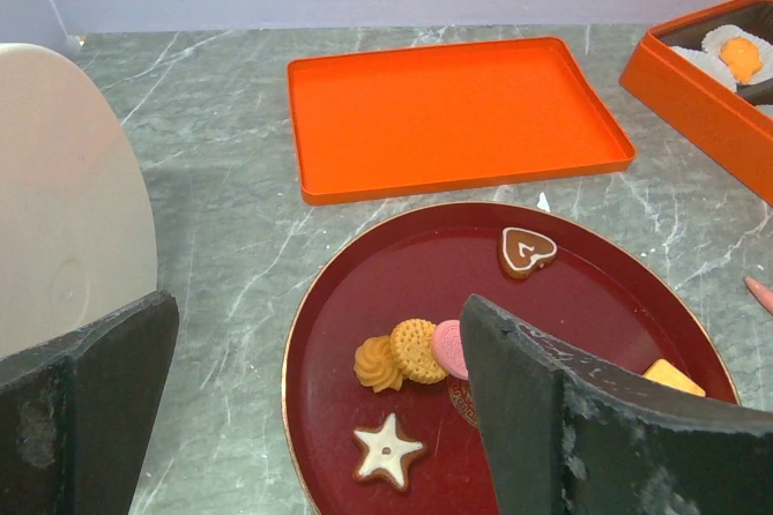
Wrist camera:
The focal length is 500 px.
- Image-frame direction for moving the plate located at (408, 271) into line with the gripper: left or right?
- Left
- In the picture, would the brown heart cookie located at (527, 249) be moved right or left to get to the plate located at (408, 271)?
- Left
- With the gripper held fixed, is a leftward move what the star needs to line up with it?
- Yes
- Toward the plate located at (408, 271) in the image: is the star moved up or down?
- Up
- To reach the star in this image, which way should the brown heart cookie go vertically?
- Down
